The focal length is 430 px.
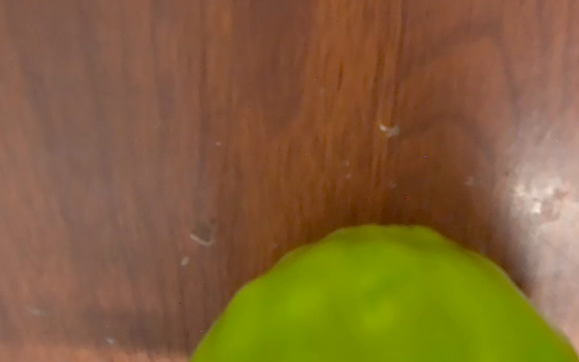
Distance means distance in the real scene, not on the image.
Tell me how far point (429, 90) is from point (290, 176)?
0.031 m

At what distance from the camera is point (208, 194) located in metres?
0.092

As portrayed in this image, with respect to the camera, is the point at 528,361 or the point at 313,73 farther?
the point at 313,73

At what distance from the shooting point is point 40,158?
0.094m

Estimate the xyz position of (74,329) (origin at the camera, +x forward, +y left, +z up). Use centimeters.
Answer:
(11.3, 4.5, -3.0)

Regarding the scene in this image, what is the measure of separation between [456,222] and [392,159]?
0.020 m

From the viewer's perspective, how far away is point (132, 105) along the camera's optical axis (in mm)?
86

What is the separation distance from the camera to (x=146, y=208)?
96 mm

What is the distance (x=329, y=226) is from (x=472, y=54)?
0.142 ft

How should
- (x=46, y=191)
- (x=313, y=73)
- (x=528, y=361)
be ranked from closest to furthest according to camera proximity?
(x=528, y=361), (x=313, y=73), (x=46, y=191)

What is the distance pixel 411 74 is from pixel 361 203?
1.06 inches

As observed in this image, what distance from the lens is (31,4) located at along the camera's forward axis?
0.080 meters

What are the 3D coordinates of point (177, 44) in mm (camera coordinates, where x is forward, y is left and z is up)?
(79, 18, 22)

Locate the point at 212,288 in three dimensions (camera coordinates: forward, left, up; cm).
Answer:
(10.3, 1.5, -2.1)

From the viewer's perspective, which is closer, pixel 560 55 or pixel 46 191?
pixel 560 55

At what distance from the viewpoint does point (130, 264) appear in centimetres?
10.3

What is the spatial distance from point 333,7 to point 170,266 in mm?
62

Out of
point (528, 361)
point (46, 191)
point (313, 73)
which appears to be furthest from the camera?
point (46, 191)

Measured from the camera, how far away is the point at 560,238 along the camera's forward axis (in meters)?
0.084

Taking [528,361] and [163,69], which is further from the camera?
[163,69]

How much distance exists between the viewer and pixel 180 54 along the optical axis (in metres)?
0.079

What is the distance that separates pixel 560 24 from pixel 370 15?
0.034m

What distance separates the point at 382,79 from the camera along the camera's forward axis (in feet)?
0.246
